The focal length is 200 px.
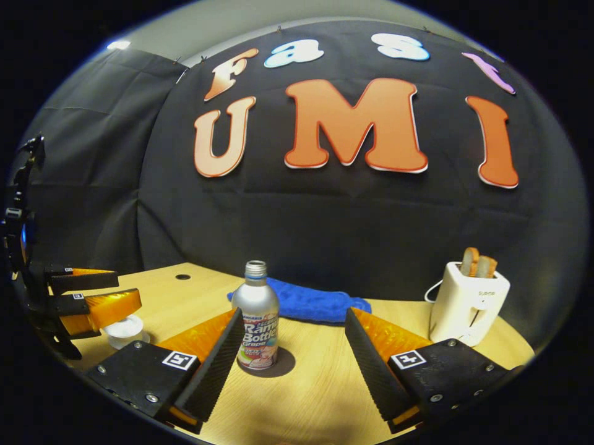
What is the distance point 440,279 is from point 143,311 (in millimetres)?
727

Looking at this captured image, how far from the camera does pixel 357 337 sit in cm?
10.2

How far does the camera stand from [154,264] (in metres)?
0.73

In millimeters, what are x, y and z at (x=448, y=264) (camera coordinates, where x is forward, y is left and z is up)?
(335, -340, -102)

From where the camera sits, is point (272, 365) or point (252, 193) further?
point (252, 193)

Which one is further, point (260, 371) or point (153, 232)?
point (153, 232)

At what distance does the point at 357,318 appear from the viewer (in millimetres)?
119

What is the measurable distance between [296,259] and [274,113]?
1.578 ft

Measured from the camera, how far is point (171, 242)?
69.4 cm

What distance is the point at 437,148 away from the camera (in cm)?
34.2

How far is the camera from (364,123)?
398 millimetres

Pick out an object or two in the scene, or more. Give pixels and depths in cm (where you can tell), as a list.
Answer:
- blue folded towel (303, 302): 41.0 cm
- silver water bottle (256, 325)
- dark round coaster (281, 366): 22.9 cm
- lidded teacup (125, 330)
- white toaster (468, 300)
- wooden table (315, 382)

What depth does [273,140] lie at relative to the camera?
1.636 feet

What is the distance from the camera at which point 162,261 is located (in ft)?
2.34

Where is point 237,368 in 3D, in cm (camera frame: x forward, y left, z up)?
(20.8, 8.9, -24.9)

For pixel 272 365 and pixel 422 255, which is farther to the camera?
pixel 422 255

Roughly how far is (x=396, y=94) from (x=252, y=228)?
58.8 centimetres

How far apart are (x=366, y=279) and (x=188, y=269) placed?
599mm
